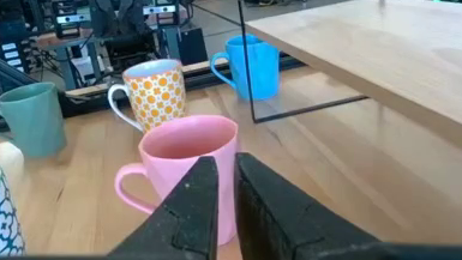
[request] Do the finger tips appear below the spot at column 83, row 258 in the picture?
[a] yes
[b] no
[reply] [b]
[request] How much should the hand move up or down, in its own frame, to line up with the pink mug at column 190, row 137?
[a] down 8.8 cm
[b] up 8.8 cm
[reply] [a]
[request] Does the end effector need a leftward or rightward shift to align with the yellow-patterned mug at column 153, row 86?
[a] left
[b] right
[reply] [a]
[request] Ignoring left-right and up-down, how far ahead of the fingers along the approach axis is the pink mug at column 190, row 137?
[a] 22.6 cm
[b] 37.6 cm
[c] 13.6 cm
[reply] [a]
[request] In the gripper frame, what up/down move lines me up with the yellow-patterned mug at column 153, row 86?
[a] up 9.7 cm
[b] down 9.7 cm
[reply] [b]
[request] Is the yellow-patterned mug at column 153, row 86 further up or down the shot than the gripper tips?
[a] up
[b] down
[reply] [a]
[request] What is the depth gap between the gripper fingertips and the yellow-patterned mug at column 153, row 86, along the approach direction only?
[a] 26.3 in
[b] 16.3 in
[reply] [b]
